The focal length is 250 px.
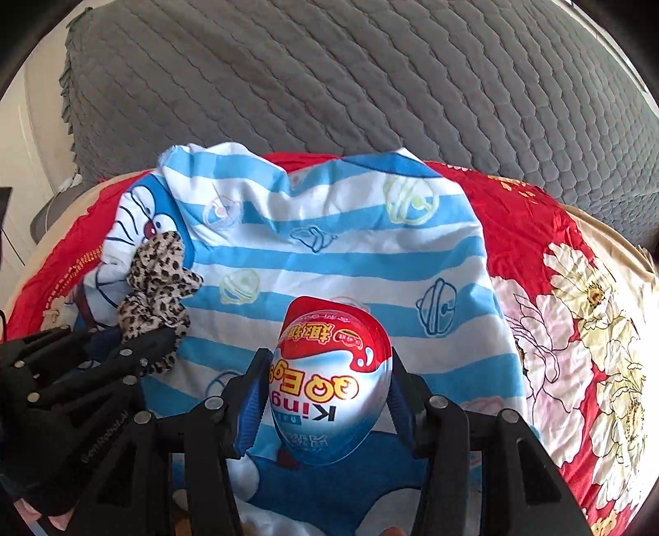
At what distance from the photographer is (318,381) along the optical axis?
0.263 feet

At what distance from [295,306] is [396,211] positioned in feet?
0.317

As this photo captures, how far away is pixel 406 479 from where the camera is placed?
3.88 inches

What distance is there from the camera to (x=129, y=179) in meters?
0.303

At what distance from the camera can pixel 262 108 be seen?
34.0 centimetres

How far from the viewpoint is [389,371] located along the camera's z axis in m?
0.094

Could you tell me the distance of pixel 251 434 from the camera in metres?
0.076

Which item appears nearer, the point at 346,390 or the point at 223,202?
the point at 346,390

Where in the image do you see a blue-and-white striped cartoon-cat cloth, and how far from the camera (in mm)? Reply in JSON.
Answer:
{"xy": [330, 256], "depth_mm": 200}

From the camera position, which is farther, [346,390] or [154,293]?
[154,293]

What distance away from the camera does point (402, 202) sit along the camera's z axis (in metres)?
0.154

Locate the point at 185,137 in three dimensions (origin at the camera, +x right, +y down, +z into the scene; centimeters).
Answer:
(-27.4, -29.1, 36.8)

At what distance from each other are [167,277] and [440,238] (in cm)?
18.6

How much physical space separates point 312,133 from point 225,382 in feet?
1.295

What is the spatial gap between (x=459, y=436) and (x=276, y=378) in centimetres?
6.5

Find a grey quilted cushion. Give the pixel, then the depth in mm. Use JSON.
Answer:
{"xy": [371, 83], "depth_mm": 301}

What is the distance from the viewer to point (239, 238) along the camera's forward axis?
0.208 meters

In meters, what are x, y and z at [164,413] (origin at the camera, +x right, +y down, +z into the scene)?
(-0.106, 0.081, 0.125)

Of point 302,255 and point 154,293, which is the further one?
point 302,255
